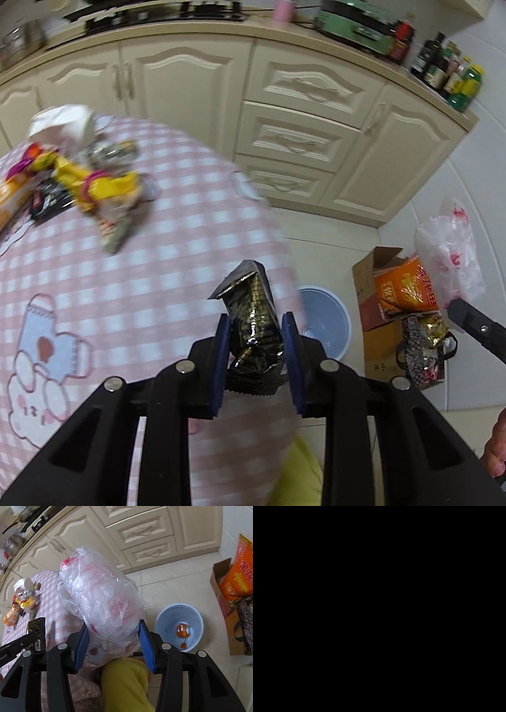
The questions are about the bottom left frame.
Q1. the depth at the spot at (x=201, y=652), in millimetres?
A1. 73 mm

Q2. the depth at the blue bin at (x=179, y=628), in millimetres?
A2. 749 mm

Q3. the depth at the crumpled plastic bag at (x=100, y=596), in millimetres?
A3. 103 mm

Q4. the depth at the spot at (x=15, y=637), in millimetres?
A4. 310 mm

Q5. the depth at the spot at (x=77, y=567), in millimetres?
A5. 109 mm

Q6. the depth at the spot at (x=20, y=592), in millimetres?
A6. 347 mm

